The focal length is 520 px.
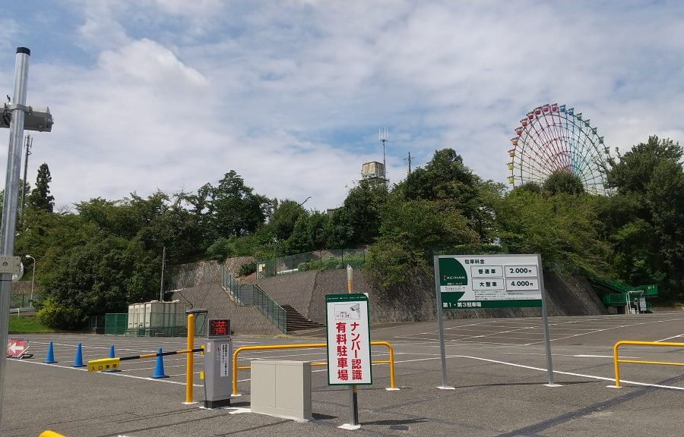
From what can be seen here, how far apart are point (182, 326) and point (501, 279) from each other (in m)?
36.3

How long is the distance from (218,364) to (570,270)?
1953 inches

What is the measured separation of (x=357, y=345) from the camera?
7.38 metres

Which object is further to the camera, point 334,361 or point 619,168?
point 619,168

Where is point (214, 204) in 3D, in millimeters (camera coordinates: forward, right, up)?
(69938, -16959, 1873)

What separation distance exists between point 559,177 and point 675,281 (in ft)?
57.9

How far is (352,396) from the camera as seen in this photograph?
737 cm

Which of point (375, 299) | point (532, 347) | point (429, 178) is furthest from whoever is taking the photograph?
point (429, 178)

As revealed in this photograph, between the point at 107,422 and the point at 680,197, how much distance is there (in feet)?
216

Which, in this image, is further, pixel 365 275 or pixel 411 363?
pixel 365 275

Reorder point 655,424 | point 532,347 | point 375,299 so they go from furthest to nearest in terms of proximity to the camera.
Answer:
point 375,299 > point 532,347 > point 655,424

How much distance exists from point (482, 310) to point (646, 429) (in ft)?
119

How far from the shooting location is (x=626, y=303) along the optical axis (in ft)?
181

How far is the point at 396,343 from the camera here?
25.7 metres

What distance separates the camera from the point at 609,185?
65.0 m

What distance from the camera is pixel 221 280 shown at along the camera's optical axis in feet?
151

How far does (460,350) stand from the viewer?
20062 millimetres

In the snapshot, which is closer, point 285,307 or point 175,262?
point 285,307

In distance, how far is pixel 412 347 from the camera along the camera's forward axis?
21.9 m

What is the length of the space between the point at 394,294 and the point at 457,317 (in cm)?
532

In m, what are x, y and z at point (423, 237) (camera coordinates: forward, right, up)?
(42.19, 6.57, -1.50)

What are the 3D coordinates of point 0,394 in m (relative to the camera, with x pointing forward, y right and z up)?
(5.21, -3.39, -1.75)

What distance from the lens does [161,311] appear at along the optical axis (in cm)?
4259
